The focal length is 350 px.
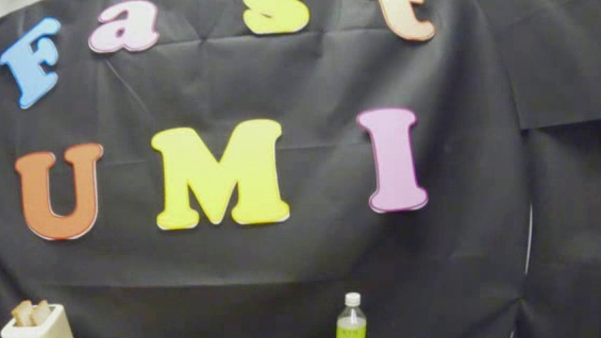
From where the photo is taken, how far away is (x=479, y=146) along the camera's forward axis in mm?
944

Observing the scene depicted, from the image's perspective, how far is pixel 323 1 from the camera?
100.7 cm

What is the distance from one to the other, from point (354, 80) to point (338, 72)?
51mm

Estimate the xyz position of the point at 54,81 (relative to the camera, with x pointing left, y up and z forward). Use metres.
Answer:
(0.741, 0.363, 0.848)

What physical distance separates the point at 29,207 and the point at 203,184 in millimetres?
559

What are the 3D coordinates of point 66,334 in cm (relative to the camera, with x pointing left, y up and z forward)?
(57.5, -45.7, 60.6)

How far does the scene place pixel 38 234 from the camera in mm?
779

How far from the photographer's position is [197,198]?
885 millimetres

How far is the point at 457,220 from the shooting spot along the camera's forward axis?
2.974 feet

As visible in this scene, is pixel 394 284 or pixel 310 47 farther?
pixel 310 47

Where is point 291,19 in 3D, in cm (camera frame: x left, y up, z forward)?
(0.0, 53.8, 98.6)

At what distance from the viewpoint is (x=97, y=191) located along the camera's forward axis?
83.5 cm

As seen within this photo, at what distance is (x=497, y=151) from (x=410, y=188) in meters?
0.35

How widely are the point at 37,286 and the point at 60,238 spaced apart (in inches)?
7.99

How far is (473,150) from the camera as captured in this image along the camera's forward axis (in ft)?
3.09

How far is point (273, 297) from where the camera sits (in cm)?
84.6

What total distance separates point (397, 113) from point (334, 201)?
34.3cm

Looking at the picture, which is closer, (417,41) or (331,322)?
(331,322)

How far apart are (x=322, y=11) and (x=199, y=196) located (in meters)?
0.77

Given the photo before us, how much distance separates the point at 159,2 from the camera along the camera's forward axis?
0.94 m

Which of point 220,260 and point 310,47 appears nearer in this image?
point 220,260
